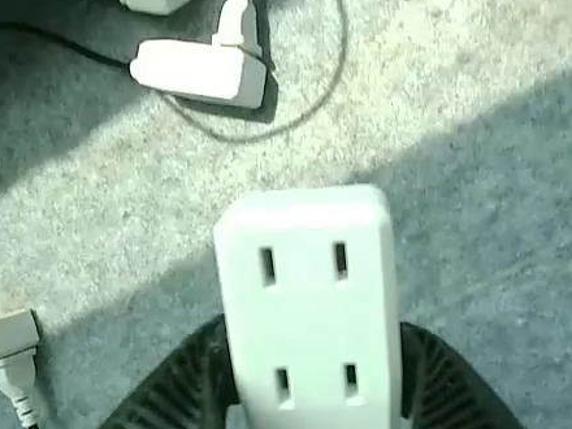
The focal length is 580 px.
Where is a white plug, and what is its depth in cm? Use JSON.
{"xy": [303, 255], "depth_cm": 10.3}
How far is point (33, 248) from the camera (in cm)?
30.2
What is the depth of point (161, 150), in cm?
28.1
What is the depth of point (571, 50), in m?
0.24
